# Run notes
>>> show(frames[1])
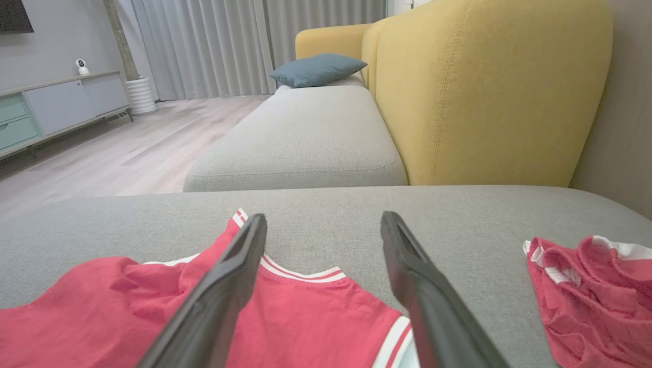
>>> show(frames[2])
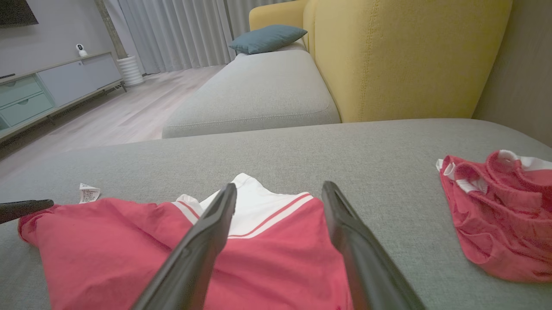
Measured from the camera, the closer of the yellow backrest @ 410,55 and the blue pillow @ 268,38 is the yellow backrest.
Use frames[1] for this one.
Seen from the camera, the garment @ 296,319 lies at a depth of 0.244m.
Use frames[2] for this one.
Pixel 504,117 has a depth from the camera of 0.447m.
